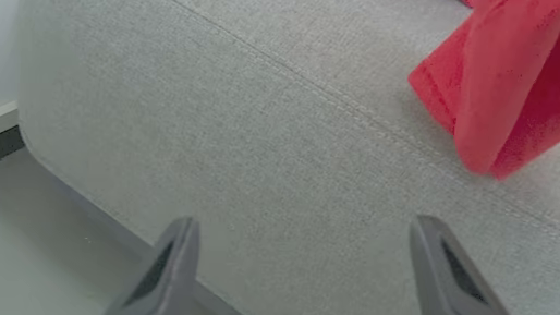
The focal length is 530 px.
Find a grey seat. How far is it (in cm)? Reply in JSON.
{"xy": [226, 45], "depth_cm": 36.3}
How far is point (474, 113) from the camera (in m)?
0.27
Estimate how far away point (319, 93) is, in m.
0.35
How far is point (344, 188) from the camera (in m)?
0.34
